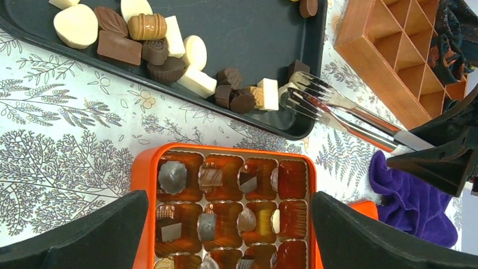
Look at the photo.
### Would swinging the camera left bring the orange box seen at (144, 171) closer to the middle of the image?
yes

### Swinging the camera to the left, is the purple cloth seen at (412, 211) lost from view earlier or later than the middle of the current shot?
earlier

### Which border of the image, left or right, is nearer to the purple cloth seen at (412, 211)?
right

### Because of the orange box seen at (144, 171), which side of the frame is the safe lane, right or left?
right

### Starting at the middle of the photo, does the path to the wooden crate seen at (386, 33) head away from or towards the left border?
away from

